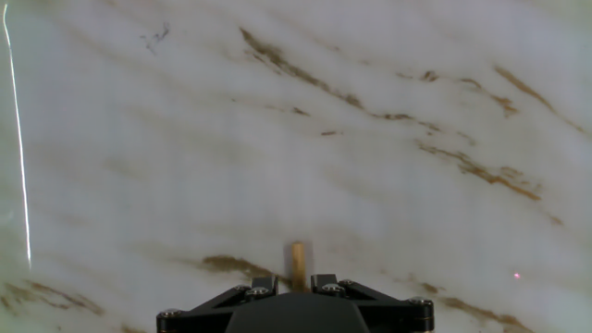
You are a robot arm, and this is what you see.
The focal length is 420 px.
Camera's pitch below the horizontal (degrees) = 87
